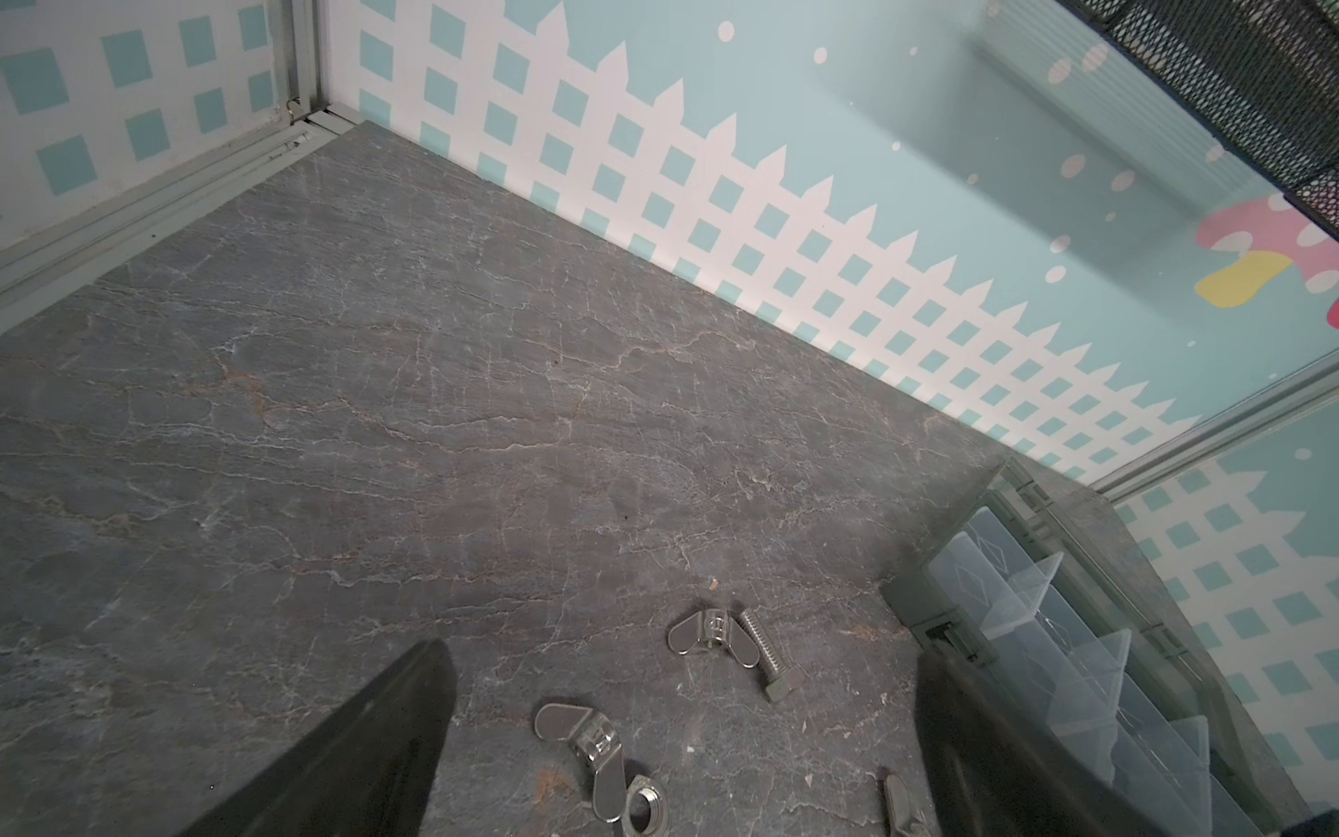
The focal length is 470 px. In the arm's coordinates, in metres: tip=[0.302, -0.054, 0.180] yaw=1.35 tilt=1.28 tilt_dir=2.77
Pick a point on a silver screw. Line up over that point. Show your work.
Silver screw: at (788, 678)
Going straight down, the gripper lands at: (497, 800)
Error right in the image ≈ 0.162 m
Error up in the image ≈ 0.062 m
Image right, in the arm's axes = (cos(yaw), sin(yaw)) = (cos(1.35), sin(1.35)) = (0.219, 0.976)
Image up, in the arm's axes = (-sin(yaw), cos(yaw)) = (-0.976, 0.219)
Move = error right × image right + error up × image up = 0.162 × (0.219, 0.976) + 0.062 × (-0.976, 0.219) = (-0.025, 0.172) m
Target = tip + move = (0.302, -0.054) + (-0.025, 0.172) = (0.277, 0.118) m
Length of the move = √((-0.025)² + 0.172²) = 0.174 m
Lined up to begin with (within 0.02 m)? 0.174 ≥ 0.02, so no
